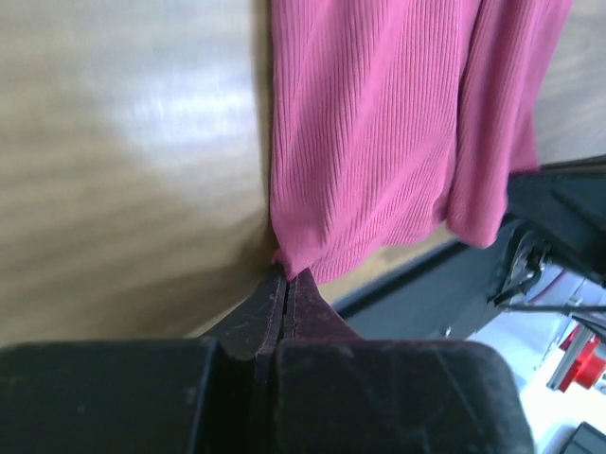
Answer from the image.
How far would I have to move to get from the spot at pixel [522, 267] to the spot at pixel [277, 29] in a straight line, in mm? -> 349 millimeters
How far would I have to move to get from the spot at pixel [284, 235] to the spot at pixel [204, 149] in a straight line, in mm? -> 45 millimeters
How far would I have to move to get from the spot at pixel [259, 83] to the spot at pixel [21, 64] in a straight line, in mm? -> 58 millimeters
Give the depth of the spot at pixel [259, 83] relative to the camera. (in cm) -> Somewhere near 11.1 centimeters.
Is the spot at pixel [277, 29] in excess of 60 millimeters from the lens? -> Yes
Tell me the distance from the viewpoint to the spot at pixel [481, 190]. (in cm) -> 19.5 centimeters, roughly.
